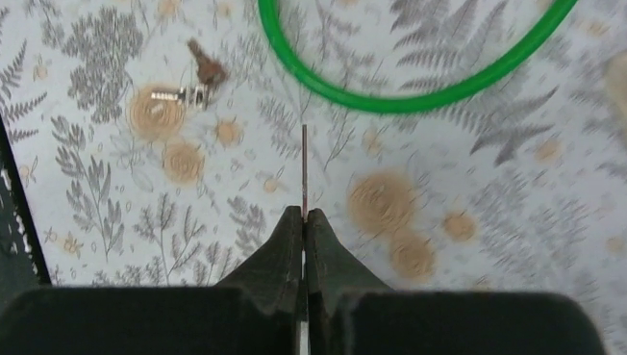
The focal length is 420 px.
[request] How far apart, point to point, are the spot at pixel x=171, y=240 and the spot at pixel x=338, y=174?
A. 6.3 cm
B. 12.5 cm
C. 4.5 cm
D. 8.9 cm
[reply] B.
[request] How far apart, point to point, are the spot at pixel x=411, y=192 and the spot at pixel x=540, y=268?
A. 4.7 cm
B. 10.2 cm
[reply] B.
[request] How far apart, point to point, are the spot at pixel x=240, y=276 and the spot at pixel x=468, y=259?
A. 46.6 cm
B. 23.6 cm
[reply] B.
[request] What's the distance from my viewpoint to the spot at pixel x=468, y=259?
A. 50.7 cm
B. 16.2 cm
C. 28.7 cm
D. 9.1 cm
[reply] C.
[request] Tell me which of the spot at pixel x=240, y=276 and the spot at pixel x=540, y=268 is more distant from the lens.
A. the spot at pixel x=540, y=268
B. the spot at pixel x=240, y=276
[reply] A.
[request] Camera-to-spot at pixel x=599, y=11 range?
A. 60.4 cm
B. 29.6 cm
[reply] B.
